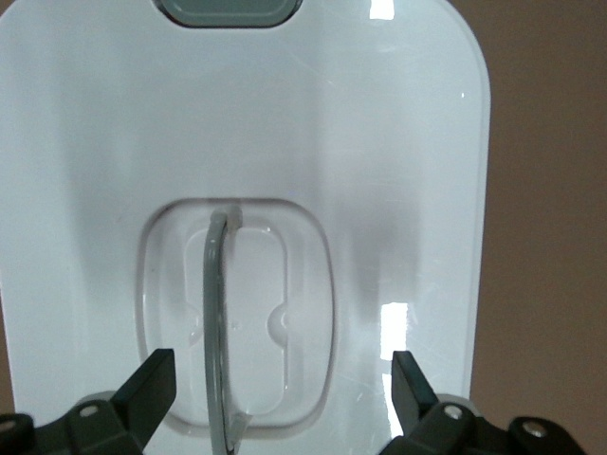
**From the camera, how far is the point at column 257, row 136?
(A) 6.5 inches (B) 3.8 inches (C) 11.0 inches (D) 2.3 inches**
A

**From this vantage point, how far off is the point at column 225, row 245?
(A) 6.9 inches (B) 0.9 inches (C) 1.7 inches (D) 3.4 inches**
A

**Quick one: depth of the point at column 292, row 99?
(A) 9.1 inches (B) 6.4 inches (C) 4.5 inches**
B

**how far the point at column 257, row 136 from the point at column 487, row 382
(A) 34.9 inches (B) 6.8 inches (C) 20.2 inches (D) 11.7 inches**
B

**Has the point at column 82, row 255 got more than 20 inches of space between it and the camera?
(A) Yes (B) No**
B

**depth from camera for the point at column 49, row 354
(A) 4.2 inches (B) 7.2 inches**
B

**Depth estimate for the point at column 236, row 372, please.
(A) 20.2 inches (B) 14.4 inches (C) 7.3 inches (D) 10.2 inches**
C

**Does the gap between the lens and the point at column 487, row 382 exceed 10 inches?
(A) No (B) Yes**
A

